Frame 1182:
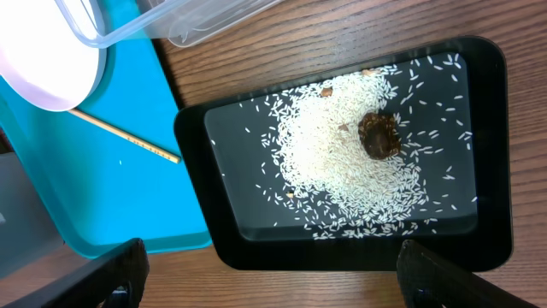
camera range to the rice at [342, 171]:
27 cm
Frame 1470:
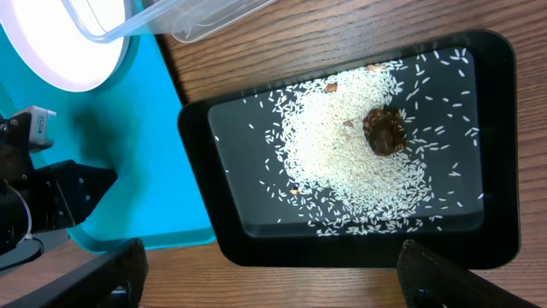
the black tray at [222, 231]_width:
19 cm
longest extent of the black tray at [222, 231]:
27 cm
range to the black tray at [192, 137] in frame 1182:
29 cm
